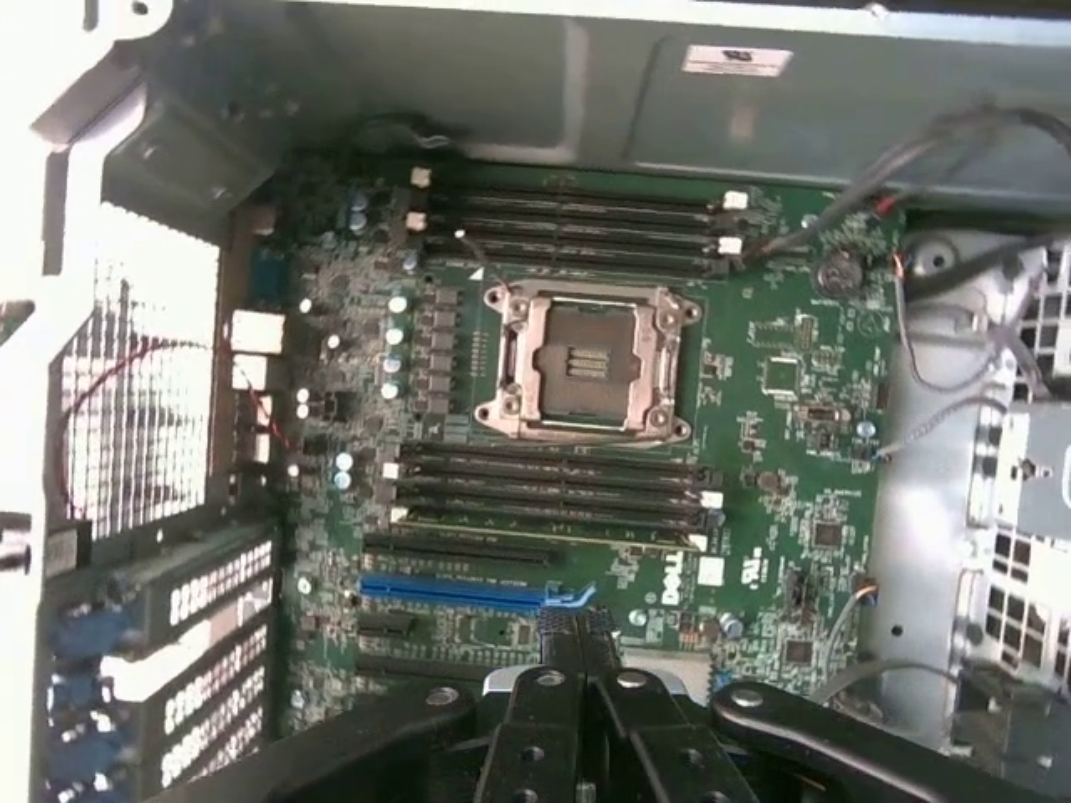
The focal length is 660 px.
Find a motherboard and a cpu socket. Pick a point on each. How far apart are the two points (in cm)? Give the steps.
Motherboard: at (563, 402), depth: about 31.4 cm
Cpu socket: at (589, 352), depth: about 31.4 cm
Difference across the image: about 2.7 cm
Depth difference = 31.4 - 31.4 = 0.0 cm
Straight-line distance = sqrt(difference across the image^2 + depth difference^2) = sqrt(2.7^2 + 0.0^2) = 2.7 cm
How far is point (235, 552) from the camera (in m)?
0.278
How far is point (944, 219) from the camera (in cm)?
32.1
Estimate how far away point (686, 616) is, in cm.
31.8
